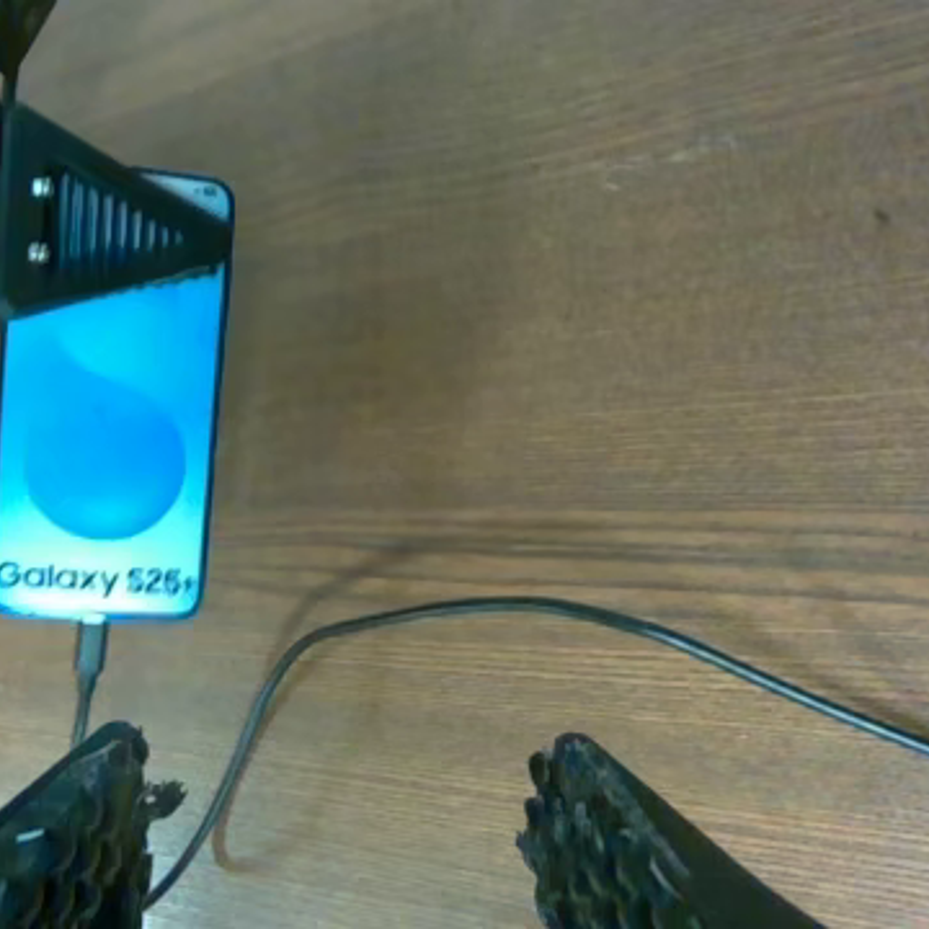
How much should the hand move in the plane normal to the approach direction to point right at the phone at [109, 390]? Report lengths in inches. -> Go 3.3 in left and 1.0 in down.
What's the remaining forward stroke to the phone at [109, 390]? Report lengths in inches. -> Estimated 7.9 in.
